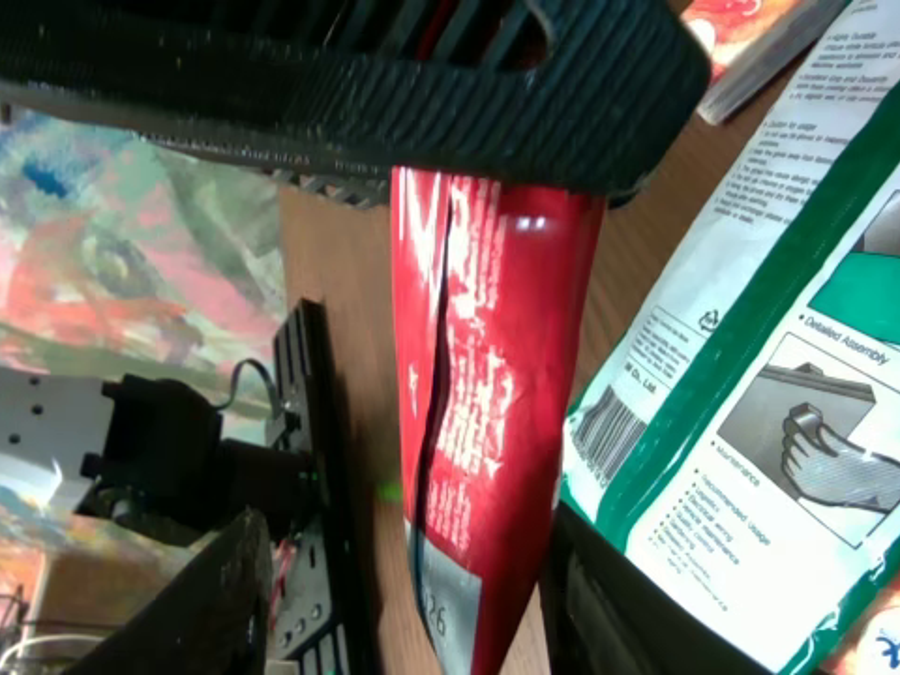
To reach the horizontal middle of the picture, the barcode must slide left.
In image coordinates, the pale green packet @ 805,375 lies on the following side of the gripper: right.
For the barcode versus the red packet @ 494,242 in the camera frame, the vertical direction is down.
Compared with the pale green packet @ 805,375, the red packet @ 494,242 sits to the left in the photo.
Pushing the red packet @ 494,242 to the barcode moves it, in depth from the camera, farther
